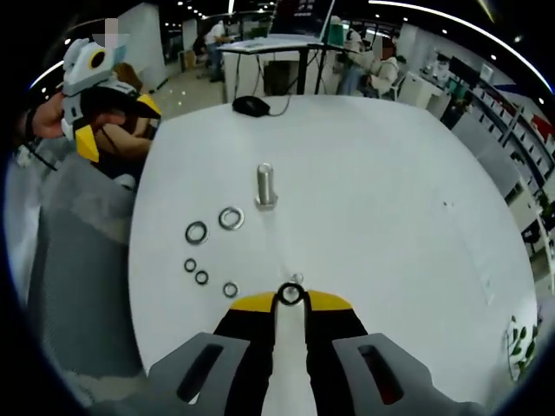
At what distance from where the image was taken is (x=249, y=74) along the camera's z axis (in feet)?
4.965

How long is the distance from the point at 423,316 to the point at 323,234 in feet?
0.658

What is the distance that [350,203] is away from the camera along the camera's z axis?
0.897 ft

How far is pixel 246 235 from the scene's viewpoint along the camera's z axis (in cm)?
23.7

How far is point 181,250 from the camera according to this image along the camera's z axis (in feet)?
0.718

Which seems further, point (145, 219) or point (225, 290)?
point (145, 219)

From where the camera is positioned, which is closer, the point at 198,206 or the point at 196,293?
the point at 196,293

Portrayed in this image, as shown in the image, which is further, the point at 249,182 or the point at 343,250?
the point at 249,182

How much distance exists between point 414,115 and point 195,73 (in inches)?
198.14

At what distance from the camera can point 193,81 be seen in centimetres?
289.9

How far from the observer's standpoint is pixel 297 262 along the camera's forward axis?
0.220m

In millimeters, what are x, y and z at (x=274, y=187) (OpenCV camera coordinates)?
(-15, -37, 283)

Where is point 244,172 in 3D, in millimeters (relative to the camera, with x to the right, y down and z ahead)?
(-66, -67, 300)

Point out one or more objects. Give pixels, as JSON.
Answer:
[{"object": "small washer", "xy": [290, 284]}]

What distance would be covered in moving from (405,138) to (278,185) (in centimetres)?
41.7

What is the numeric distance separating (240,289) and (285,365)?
104mm

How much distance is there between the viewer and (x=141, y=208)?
0.251 m

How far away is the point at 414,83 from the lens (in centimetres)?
192.9
